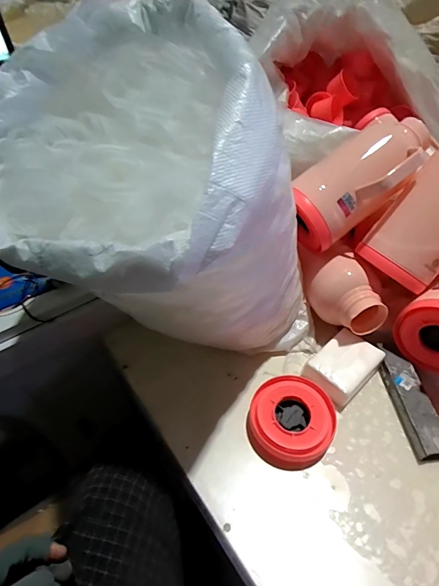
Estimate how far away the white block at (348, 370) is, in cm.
61.4
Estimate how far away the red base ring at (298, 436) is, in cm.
54.9
